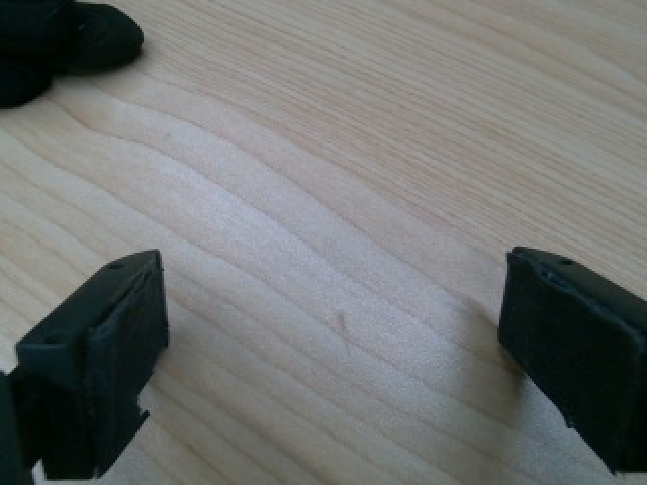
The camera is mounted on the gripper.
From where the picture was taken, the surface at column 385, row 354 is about 10 cm away.
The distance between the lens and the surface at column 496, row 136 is 14 cm.
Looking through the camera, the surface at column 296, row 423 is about 9 cm away.
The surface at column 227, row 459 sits 9 cm from the camera.
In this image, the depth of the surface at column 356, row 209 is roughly 12 cm.
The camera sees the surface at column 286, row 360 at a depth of 10 cm.
